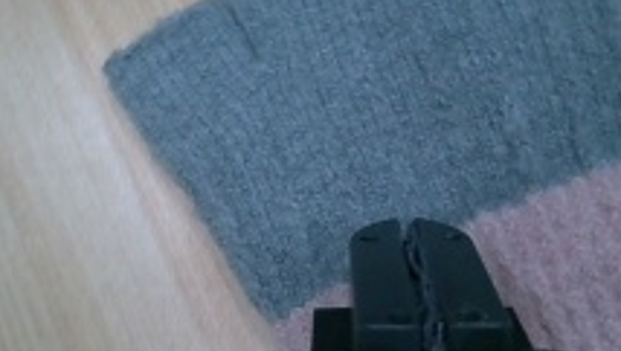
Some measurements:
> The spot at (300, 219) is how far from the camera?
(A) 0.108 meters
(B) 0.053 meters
A
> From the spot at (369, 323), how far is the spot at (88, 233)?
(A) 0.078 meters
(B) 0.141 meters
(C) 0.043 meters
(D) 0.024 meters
A
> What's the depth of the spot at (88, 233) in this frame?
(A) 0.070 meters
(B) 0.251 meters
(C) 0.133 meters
C
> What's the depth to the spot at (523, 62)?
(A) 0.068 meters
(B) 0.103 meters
B
